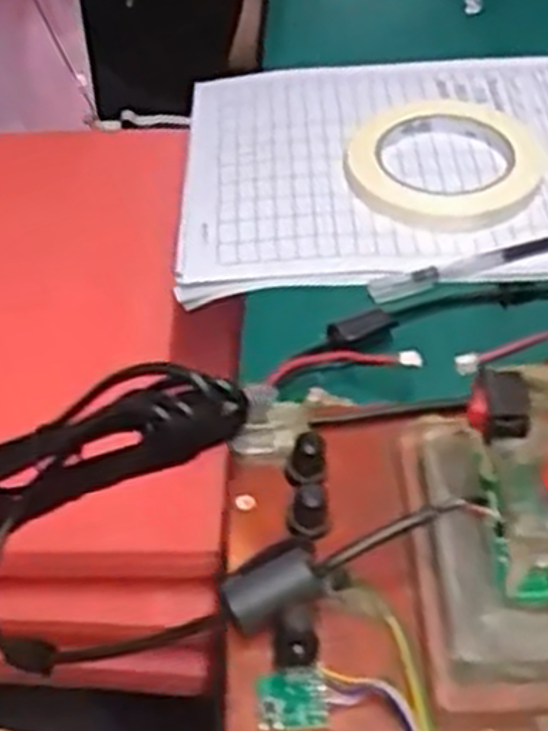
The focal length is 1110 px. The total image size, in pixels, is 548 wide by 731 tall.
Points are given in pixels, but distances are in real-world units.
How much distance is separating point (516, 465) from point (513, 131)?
0.326 m

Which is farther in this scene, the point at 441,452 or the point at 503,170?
the point at 503,170

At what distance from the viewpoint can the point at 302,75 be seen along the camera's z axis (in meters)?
0.712

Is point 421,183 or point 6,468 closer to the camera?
point 6,468

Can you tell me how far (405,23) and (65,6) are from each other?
1.034 ft

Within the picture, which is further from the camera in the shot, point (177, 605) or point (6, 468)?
point (177, 605)

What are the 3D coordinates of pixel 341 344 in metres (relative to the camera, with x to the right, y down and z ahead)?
(0.032, -0.010, 0.529)

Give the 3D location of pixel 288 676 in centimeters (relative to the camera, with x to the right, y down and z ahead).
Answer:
(0.4, 9.6, 34.9)

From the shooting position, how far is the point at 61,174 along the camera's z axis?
35.75 inches

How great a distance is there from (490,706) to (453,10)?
597 millimetres

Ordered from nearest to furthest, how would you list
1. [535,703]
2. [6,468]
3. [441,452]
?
[535,703], [441,452], [6,468]

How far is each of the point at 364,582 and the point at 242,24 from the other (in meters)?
0.979

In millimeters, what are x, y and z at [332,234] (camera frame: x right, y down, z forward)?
(31, -71, 597)

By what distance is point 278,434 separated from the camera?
0.413 metres

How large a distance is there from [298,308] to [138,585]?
20.2 centimetres

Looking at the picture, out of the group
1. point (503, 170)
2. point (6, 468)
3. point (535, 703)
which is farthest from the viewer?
point (503, 170)

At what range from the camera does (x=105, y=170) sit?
2.946 feet

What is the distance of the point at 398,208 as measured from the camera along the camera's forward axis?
61.3 cm

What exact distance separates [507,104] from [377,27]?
17.2cm

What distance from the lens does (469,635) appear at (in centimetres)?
34.6

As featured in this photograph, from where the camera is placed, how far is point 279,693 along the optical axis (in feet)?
1.135

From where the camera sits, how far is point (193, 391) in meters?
0.380

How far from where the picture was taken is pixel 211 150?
669 millimetres
